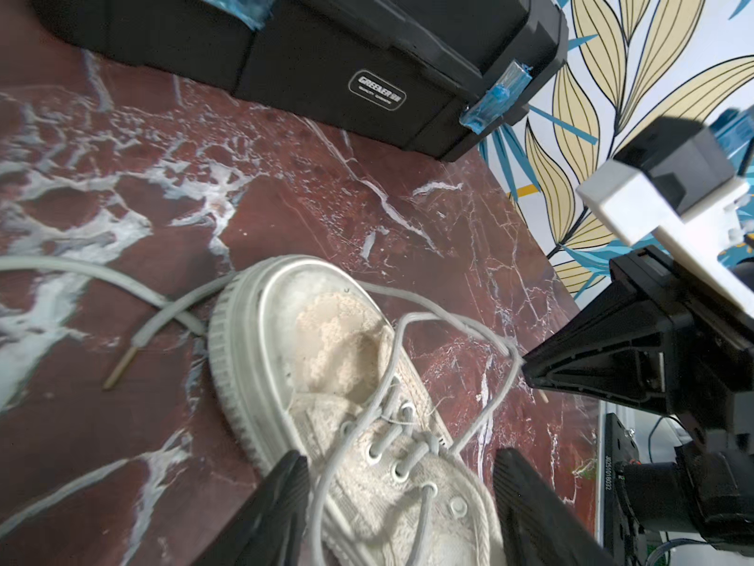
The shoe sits 3.1 inches from the gripper's fingertips.
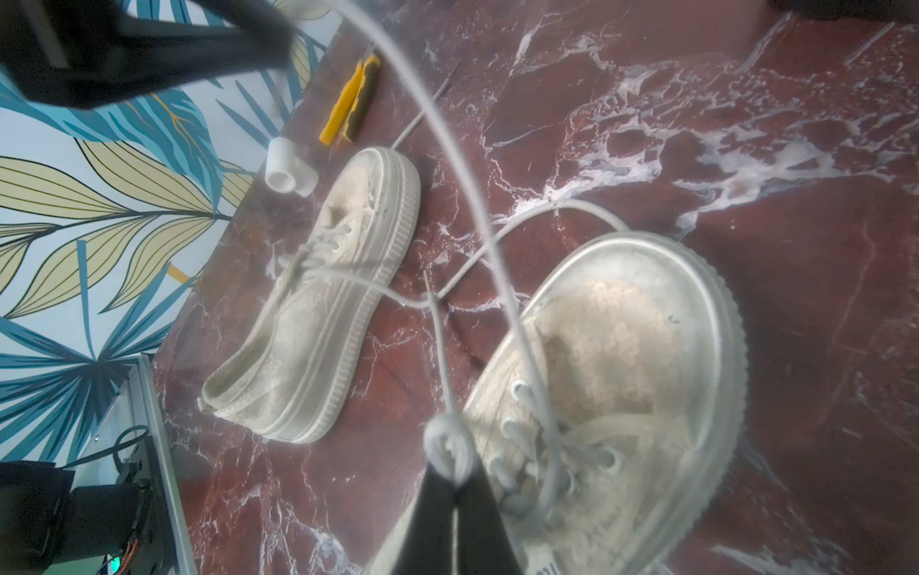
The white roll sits 15.9 inches from the gripper's fingertips.
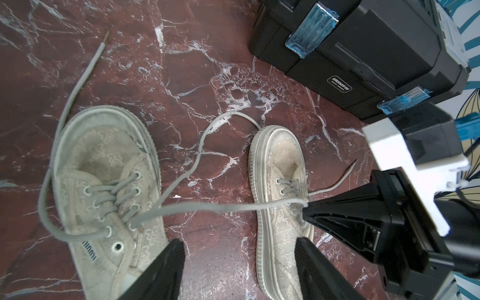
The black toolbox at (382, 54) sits 14.4 inches from the gripper's fingertips.
